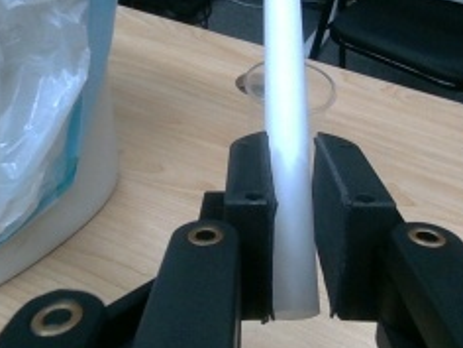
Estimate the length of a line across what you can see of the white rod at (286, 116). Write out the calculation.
Real span ~ 1.1 cm
Endpoints: (265, 118), (306, 116)
Span in the image = sqrt((306 - 265)**2 + (118 - 116)**2) = 41 px
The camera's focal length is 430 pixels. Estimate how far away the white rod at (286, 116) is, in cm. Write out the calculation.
Depth = focal length * real span / span in the image = 430 * 1.1 / 41 = 11.5 cm
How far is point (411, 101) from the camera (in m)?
0.489
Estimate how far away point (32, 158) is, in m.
0.206
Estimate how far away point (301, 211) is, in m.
0.097
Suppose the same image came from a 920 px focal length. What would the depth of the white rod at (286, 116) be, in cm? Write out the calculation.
Depth = focal length * real span / span in the image = 920 * 1.1 / 41 = 24.7 cm
